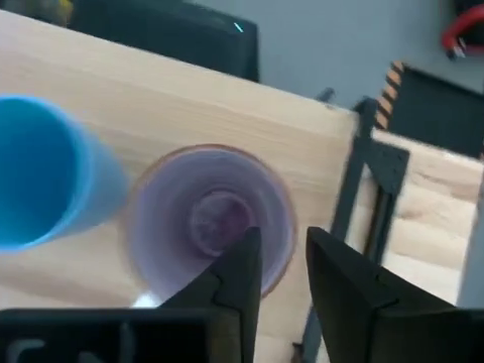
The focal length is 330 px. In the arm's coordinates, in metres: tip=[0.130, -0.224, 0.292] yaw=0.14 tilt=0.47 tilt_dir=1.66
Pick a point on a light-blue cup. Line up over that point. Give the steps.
Light-blue cup: at (7, 172)
Where the gripper would land: (265, 228)
Error right in the image ≈ -0.166 m
Error up in the image ≈ 0.034 m
Image right, in the arm's axes = (cos(yaw), sin(yaw)) = (cos(0.14), sin(0.14)) = (0.990, 0.140)
Image up, in the arm's axes = (-sin(yaw), cos(yaw)) = (-0.140, 0.990)
Move = error right × image right + error up × image up = -0.166 × (0.990, 0.140) + 0.034 × (-0.140, 0.990) = (-0.169, 0.010) m
Goal = tip + move = (0.130, -0.224) + (-0.169, 0.010) = (-0.039, -0.214) m
Distance to move = √((-0.169)² + 0.010²) = 0.169 m
Lined up before moving (within 0.02 m)? 0.169 ≥ 0.02, so no
